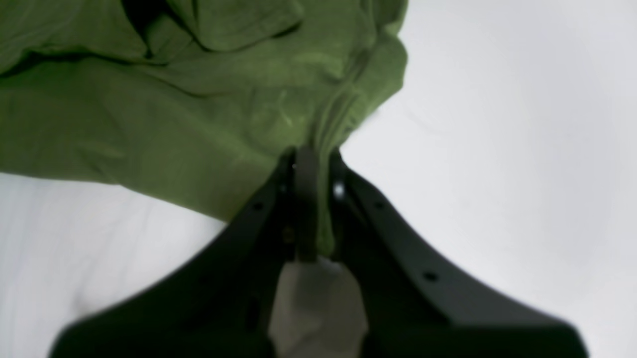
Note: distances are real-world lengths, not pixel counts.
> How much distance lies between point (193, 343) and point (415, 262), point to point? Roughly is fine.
About 5cm
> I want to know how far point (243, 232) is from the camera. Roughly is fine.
About 7cm
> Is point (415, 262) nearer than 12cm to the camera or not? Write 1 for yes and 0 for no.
1
